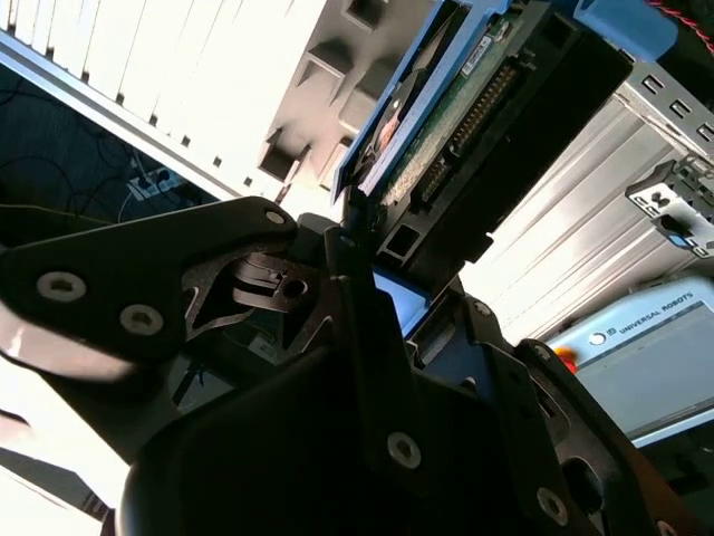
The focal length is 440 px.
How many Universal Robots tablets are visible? Just one.
Where along the depth axis is point (512, 331), counting from the camera? Use cm. Leave out the unit. 56.7
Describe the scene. A black robot gripper with metal screws fills the lower part of the view, close to a black and blue holder containing electronic parts. Behind it are ridged, silvery surfaces and a grey tray-like piece with raised shapes. A light blue device with a screen is at the right, and some cables are in the dark area at the left.
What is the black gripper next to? The black gripper is next to a black and blue holder with a green circuit board in it.
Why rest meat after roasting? Resting lets the juices settle back through the meat, so less runs out when it is cut.
What's the z-distance of the spot located at (468, 106) from the camera? Use cm. Leave out the unit. 11.2
how far away is point (229, 122) from the camera in this shot
Use cm. Leave out the unit. 47.0
